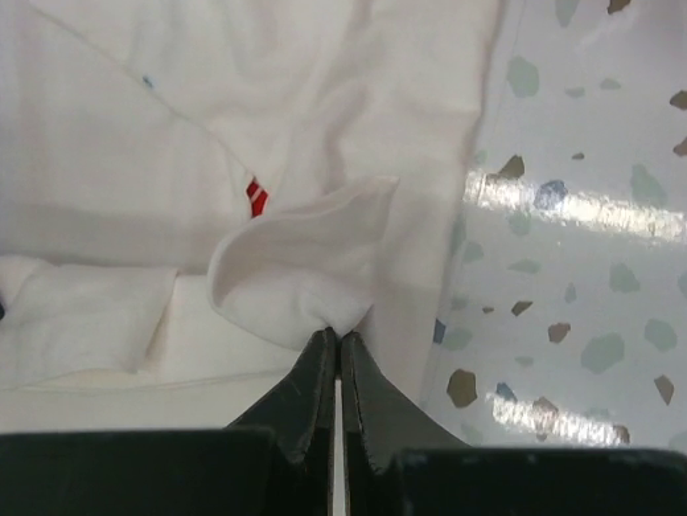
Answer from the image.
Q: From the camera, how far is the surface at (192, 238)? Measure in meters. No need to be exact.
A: 0.26 meters
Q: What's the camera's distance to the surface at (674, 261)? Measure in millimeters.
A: 229 millimeters
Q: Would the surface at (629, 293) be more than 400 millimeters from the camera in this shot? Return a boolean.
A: false
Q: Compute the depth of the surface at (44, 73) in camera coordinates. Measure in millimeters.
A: 270 millimeters
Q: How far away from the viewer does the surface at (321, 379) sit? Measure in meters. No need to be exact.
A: 0.10 meters
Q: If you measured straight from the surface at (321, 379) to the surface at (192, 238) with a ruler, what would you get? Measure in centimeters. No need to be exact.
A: 18 centimeters
